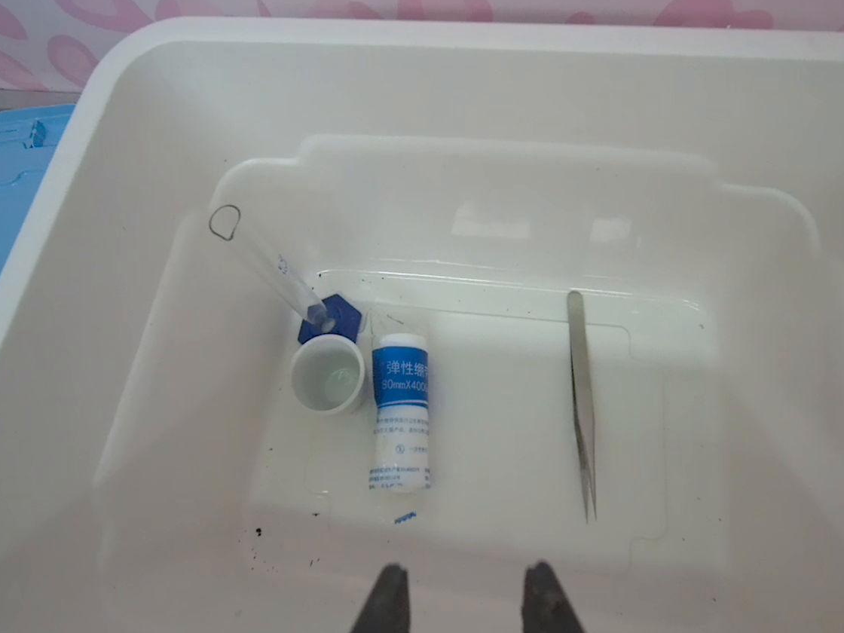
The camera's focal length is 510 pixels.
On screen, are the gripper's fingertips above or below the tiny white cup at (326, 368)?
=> below
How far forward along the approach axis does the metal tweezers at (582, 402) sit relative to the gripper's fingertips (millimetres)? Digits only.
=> 189
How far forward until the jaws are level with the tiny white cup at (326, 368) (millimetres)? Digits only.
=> 195
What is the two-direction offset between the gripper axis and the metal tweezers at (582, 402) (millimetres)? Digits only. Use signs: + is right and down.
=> (78, 102)
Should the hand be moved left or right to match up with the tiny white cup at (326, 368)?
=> left
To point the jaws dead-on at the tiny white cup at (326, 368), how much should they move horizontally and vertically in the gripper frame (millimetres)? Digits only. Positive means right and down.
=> (-77, 81)
